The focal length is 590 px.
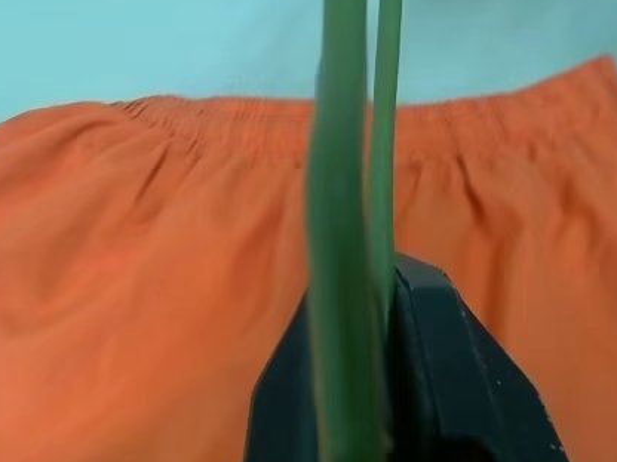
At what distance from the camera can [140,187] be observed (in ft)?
0.769

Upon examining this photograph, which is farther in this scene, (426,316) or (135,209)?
(135,209)

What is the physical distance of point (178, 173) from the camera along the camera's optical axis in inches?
9.47

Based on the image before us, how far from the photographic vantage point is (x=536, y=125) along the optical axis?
25.2 cm

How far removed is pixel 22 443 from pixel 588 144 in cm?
24.4

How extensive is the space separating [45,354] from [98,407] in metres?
0.029

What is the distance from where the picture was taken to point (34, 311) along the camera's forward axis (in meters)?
0.215

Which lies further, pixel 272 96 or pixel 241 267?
pixel 272 96

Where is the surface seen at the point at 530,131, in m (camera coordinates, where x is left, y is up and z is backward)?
(-0.095, 0.043, -0.250)

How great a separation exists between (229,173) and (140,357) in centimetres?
8.1

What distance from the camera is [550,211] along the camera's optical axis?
229 mm

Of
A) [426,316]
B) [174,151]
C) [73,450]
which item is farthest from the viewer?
[174,151]

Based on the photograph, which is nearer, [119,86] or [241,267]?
[241,267]

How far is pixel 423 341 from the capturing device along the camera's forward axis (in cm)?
6.8

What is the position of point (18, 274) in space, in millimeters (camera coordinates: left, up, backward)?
(109, -16, -220)

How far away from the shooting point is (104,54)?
315 millimetres

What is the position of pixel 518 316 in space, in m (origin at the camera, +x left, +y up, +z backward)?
(-0.075, -0.030, -0.208)

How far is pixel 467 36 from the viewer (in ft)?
0.987

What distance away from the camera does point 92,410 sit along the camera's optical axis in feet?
0.658

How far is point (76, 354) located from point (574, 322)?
177 mm

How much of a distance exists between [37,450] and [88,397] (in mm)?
23

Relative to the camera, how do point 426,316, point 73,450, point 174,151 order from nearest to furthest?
1. point 426,316
2. point 73,450
3. point 174,151

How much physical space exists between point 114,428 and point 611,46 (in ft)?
0.938
